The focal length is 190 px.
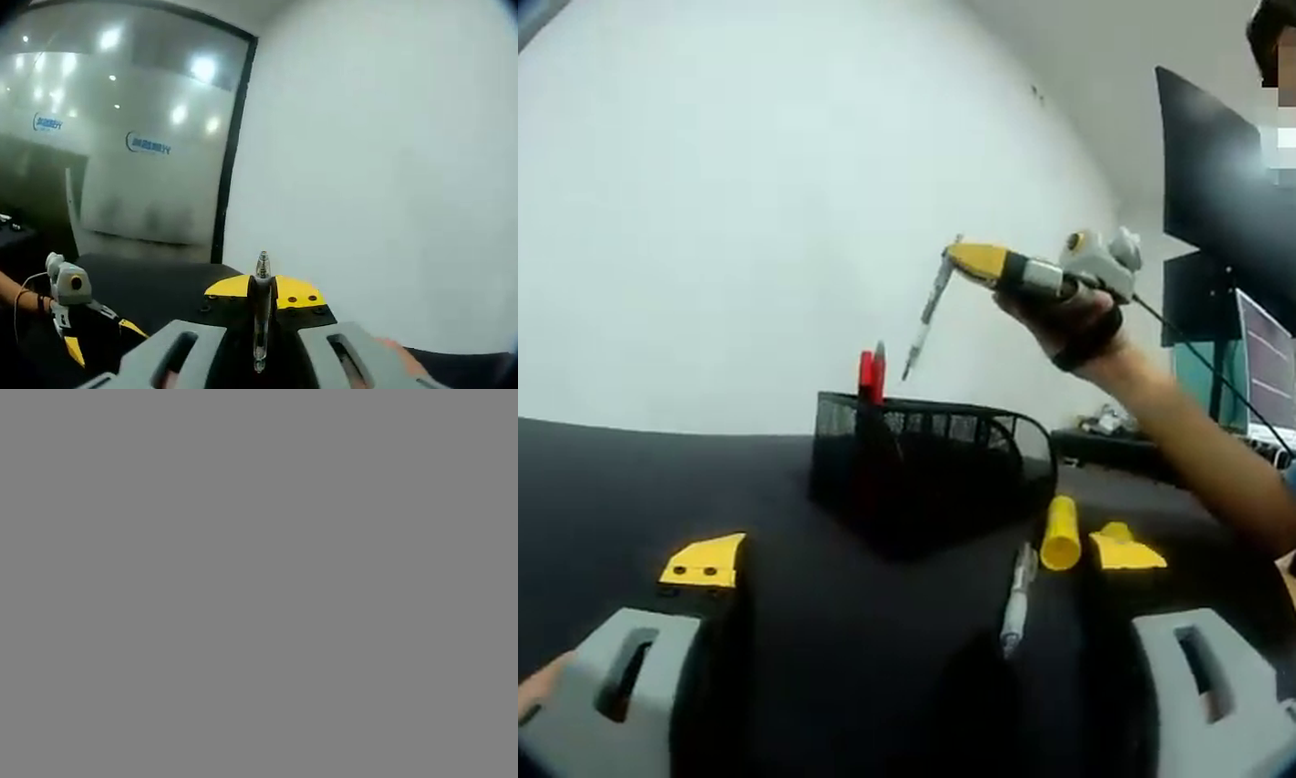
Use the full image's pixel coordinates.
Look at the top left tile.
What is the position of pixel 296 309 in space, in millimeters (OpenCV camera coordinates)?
(16, 52, 75)

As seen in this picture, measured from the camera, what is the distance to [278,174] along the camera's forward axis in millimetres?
707

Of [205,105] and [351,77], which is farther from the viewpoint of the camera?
[205,105]

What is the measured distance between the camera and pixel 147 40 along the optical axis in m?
0.737

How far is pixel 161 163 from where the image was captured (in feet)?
2.843

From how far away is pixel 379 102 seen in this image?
1.279 feet

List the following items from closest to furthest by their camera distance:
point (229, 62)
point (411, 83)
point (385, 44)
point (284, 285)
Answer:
point (284, 285)
point (411, 83)
point (385, 44)
point (229, 62)

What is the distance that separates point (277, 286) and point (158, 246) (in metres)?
0.940

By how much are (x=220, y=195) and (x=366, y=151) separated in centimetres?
78.6

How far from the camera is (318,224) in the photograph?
0.523m

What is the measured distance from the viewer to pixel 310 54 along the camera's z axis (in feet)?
2.087

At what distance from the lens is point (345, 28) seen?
47.5 cm

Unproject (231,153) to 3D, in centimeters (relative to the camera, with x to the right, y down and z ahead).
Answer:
(-15.6, -23.0, 105.4)

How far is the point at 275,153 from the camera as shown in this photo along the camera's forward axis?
0.738 metres

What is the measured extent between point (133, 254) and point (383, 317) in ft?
3.333

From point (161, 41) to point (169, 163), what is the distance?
2.590ft

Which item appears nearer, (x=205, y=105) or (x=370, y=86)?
(x=370, y=86)
